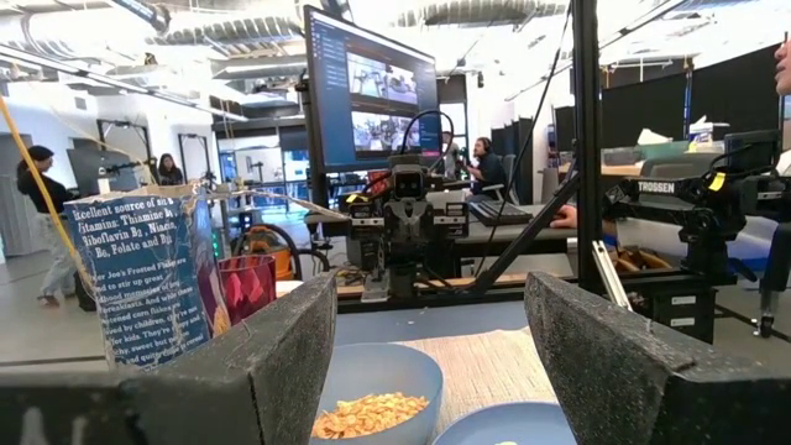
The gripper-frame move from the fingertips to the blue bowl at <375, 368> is 0.038 meters to the left, 0.259 meters down and 0.283 meters forward.
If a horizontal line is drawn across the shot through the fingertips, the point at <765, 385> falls below it.
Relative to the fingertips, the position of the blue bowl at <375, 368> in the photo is lower.
